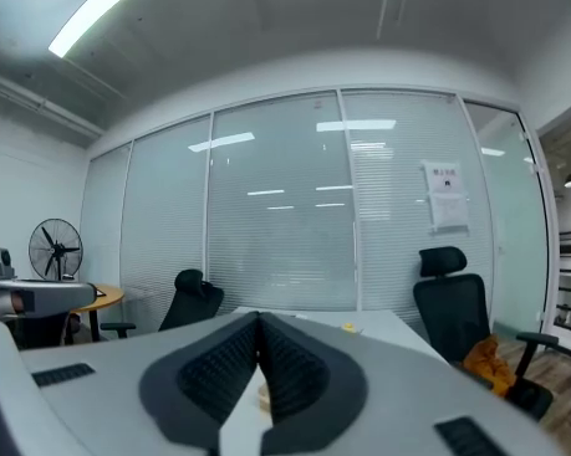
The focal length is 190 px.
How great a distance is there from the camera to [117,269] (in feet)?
4.871

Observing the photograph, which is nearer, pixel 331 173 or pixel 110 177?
pixel 331 173

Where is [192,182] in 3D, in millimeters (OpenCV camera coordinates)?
(-780, -387, 1421)

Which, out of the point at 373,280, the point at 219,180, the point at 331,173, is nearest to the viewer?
the point at 373,280

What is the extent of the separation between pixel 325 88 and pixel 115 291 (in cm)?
252.9

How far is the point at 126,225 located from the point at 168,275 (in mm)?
774

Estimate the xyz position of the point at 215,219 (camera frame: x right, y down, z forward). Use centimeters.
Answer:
(-52.8, -6.4, 135.5)

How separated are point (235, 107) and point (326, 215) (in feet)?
3.999

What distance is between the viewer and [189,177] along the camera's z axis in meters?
1.432

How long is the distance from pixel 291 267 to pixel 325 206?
46.5 centimetres

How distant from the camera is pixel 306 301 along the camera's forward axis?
1.208m

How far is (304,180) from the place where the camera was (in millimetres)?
1288

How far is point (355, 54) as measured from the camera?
1.337m

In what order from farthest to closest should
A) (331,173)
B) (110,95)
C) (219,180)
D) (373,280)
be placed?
(110,95) → (219,180) → (331,173) → (373,280)

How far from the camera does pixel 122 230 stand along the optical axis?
4.957 feet

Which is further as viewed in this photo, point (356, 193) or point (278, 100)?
point (278, 100)

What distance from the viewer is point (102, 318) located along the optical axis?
1479mm

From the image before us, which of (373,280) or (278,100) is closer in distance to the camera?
(373,280)

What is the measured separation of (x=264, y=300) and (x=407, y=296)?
96.0 cm

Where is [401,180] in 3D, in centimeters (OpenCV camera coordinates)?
(81.1, -31.8, 119.6)

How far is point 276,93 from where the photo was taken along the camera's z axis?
1366mm

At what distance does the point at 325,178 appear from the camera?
1.268 metres

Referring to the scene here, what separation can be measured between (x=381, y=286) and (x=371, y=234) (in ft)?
1.134
